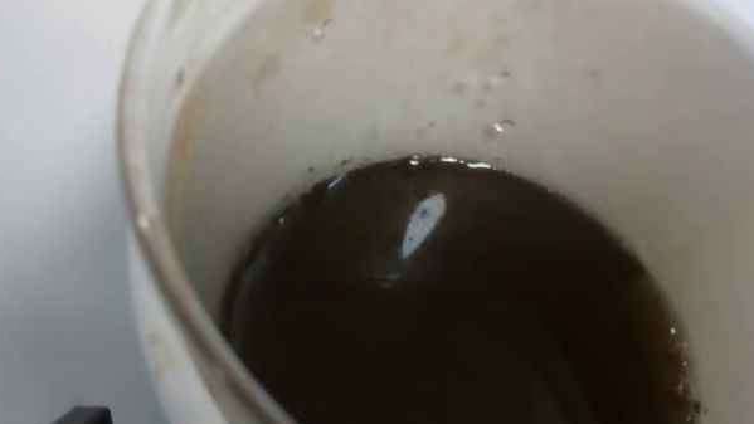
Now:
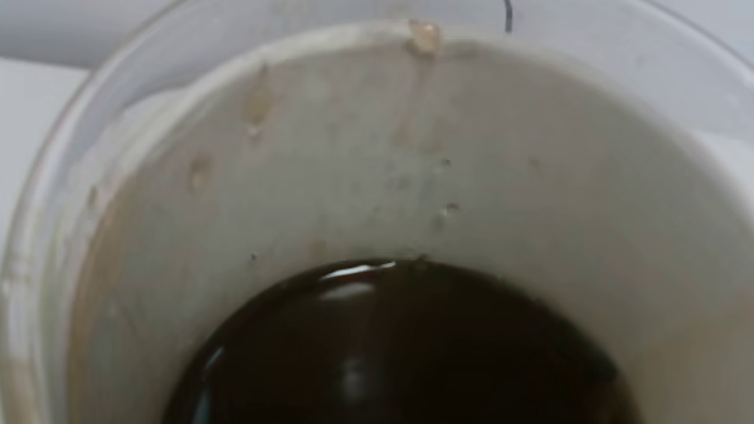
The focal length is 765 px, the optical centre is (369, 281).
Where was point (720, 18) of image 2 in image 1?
out of view
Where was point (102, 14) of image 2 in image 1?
out of view
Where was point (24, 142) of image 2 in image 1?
out of view
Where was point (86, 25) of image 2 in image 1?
out of view
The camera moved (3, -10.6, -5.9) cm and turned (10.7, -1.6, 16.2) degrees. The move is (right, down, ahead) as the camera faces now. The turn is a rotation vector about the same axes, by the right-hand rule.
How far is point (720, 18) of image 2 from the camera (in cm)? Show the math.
In image 1: out of view, so can't triangulate
Estimated depth ≈ 39.3 cm
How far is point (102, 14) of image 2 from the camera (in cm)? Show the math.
In image 1: out of view, so can't triangulate
Estimated depth ≈ 51.3 cm
